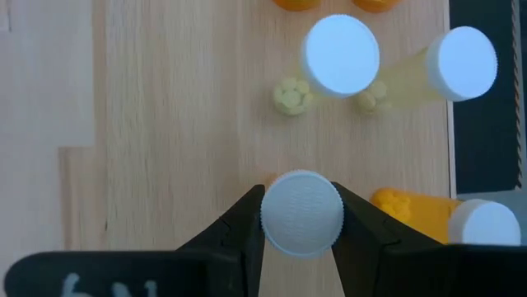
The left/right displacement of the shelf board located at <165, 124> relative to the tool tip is 6 centimetres left.
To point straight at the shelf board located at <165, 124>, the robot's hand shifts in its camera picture up.
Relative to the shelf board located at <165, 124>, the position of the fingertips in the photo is lower.
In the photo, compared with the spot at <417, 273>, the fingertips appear higher.
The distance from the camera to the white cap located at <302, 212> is 8 centimetres.
